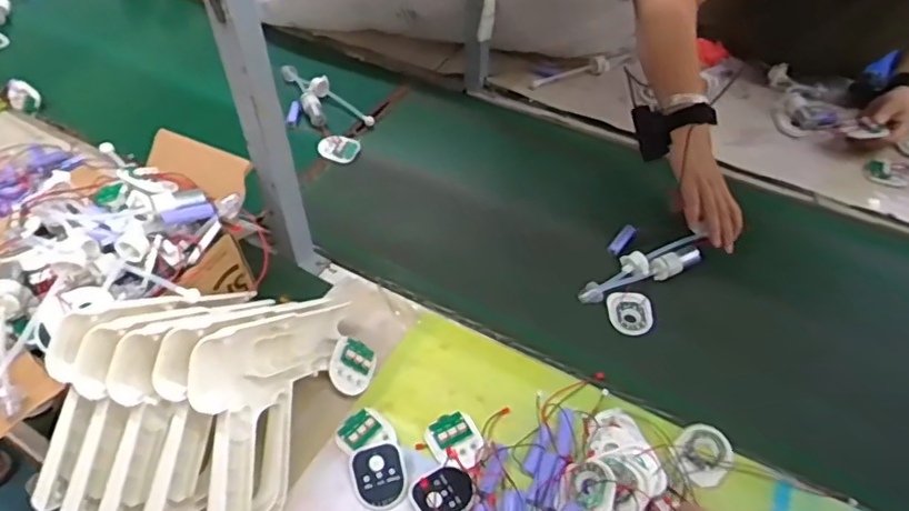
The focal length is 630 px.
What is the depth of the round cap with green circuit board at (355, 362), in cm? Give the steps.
Endpoints: (361, 341), (341, 394)
Actual size: about 5.7 cm
Apparent size = sqrt((361 - 341)^2 + (394 - 341)^2) = 57 px
Depth = focal length * actual size / apparent size = 630 * 5.7 / 57 = 63.0 cm
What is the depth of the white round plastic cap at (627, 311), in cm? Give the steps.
Endpoints: (607, 313), (653, 313)
Actual size: about 5.3 cm
Apparent size = 653 - 607 = 46 px
Depth = focal length * actual size / apparent size = 630 * 5.3 / 46 = 72.6 cm
